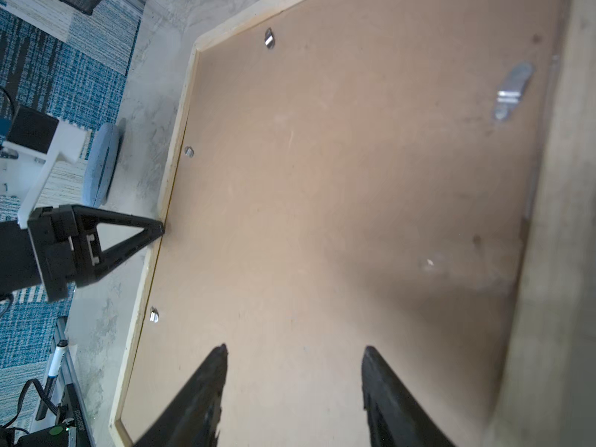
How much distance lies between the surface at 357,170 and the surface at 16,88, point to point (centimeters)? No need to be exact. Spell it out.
Seventy centimetres.
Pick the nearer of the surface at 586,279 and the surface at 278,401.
The surface at 586,279.
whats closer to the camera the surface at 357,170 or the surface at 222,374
The surface at 222,374.
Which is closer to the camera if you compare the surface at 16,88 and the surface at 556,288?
The surface at 556,288.
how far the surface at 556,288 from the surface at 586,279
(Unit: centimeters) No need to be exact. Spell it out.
One centimetre.
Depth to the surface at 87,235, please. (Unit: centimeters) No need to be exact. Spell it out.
Twenty-three centimetres.
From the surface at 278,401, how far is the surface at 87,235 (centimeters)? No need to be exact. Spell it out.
Twenty-one centimetres.
